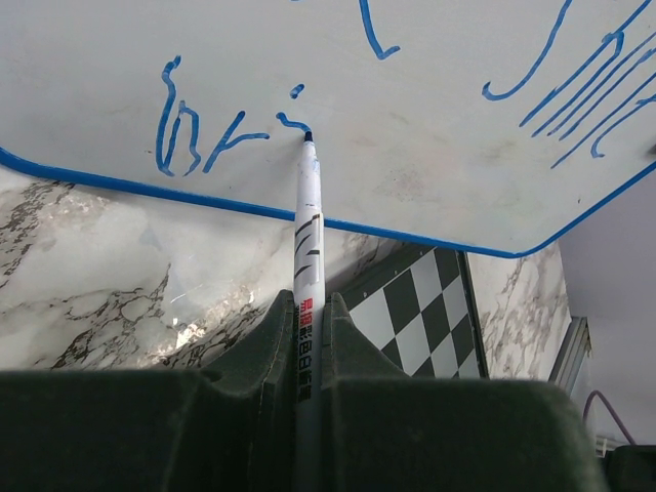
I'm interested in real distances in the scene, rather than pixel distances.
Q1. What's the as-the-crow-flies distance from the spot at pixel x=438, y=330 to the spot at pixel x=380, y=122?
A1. 0.205 m.

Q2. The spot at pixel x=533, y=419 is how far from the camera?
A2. 0.032 m.

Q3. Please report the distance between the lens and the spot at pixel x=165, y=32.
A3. 0.108 m.

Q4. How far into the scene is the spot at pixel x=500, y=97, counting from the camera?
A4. 0.151 m.

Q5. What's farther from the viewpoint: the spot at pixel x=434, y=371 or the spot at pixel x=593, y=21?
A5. The spot at pixel x=434, y=371.

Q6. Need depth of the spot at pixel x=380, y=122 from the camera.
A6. 0.149 m.

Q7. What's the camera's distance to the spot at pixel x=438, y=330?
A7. 0.310 m.

